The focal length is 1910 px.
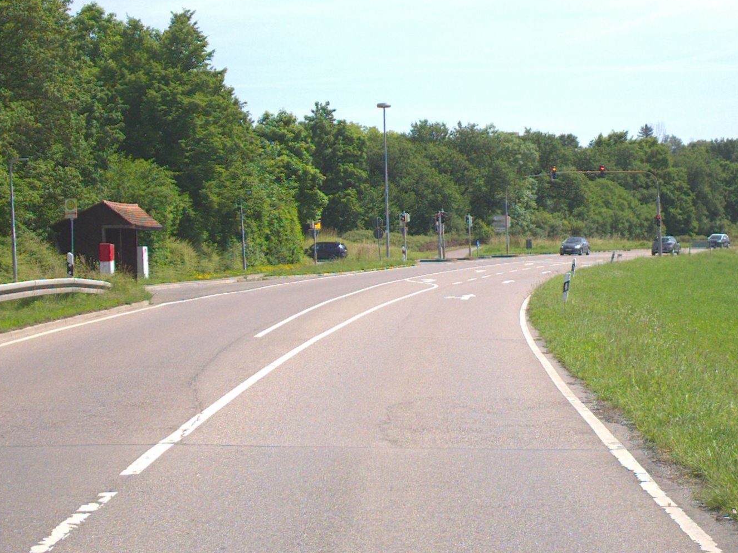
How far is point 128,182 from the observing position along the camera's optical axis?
79832 millimetres

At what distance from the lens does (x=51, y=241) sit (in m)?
65.6

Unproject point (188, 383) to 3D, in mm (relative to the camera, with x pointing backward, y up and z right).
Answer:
(-20734, -1151, -1960)

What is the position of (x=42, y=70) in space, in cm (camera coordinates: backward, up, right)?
(-7009, 749, -1199)

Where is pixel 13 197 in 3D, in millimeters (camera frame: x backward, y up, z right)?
(-58925, 2416, -10970)

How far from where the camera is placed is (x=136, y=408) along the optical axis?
17.5m

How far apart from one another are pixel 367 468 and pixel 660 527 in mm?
3042

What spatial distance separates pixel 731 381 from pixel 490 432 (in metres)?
3.54

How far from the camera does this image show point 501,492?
11879 mm

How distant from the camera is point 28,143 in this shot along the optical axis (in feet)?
217

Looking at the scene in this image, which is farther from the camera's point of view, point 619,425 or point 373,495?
point 619,425

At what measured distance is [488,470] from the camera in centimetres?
1296

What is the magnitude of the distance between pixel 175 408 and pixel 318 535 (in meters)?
7.70

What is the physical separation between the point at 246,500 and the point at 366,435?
4.04 metres

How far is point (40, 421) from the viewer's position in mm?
16265

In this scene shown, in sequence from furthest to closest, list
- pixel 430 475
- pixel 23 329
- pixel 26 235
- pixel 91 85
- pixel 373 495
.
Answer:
pixel 91 85 → pixel 26 235 → pixel 23 329 → pixel 430 475 → pixel 373 495

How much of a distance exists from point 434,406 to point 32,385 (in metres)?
4.92

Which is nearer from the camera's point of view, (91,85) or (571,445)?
(571,445)

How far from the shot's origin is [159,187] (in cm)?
7820

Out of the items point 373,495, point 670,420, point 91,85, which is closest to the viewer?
point 373,495

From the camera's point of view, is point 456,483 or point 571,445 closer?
point 456,483

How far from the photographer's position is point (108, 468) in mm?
12844

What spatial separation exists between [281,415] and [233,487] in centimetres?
495
